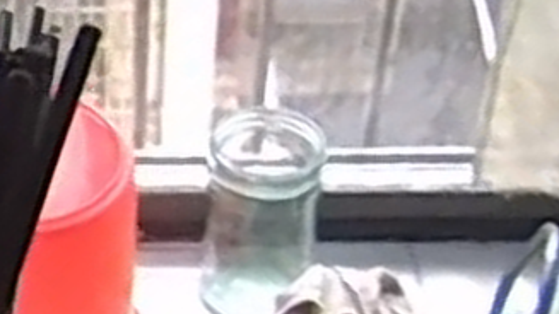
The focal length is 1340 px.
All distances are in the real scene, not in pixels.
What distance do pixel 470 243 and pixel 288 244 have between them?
0.536ft

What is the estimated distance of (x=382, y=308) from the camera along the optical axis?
1.03 metres

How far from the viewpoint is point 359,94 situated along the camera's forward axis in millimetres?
1070

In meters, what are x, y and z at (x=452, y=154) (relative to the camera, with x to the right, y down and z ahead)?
(0.141, -0.001, 1.131)

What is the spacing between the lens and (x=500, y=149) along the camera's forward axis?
1.12m

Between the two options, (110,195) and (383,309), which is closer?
(110,195)

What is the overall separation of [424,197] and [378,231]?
0.156 ft

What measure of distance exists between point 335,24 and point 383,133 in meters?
0.13

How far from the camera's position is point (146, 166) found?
3.693 ft

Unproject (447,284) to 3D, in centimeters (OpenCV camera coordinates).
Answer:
(13.4, 10.3, 110.1)

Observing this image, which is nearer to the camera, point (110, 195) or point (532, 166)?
point (110, 195)

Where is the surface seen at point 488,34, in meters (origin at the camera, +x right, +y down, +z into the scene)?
(0.151, -0.088, 1.012)

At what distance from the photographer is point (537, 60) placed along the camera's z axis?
1.03 m

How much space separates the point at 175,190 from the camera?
42.11 inches

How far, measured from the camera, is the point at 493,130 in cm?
109.7

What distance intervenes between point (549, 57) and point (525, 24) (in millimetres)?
39

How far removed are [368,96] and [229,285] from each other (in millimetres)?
184

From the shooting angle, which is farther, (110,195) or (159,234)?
(159,234)

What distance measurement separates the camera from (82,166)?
0.88 meters

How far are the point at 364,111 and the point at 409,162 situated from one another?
0.08 meters

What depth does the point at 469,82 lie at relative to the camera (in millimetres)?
1045
